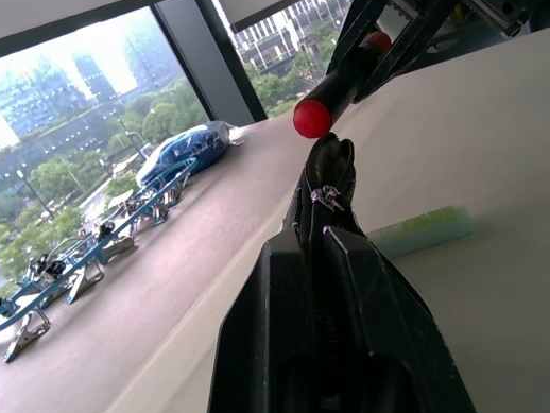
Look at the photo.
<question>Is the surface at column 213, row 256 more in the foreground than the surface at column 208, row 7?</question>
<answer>yes</answer>
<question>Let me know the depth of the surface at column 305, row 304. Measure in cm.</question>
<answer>6.8</answer>
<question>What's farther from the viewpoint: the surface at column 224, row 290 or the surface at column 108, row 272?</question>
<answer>surface at column 108, row 272</answer>
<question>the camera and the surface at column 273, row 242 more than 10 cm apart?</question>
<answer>no</answer>
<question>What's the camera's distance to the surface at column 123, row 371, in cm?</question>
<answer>27.7</answer>
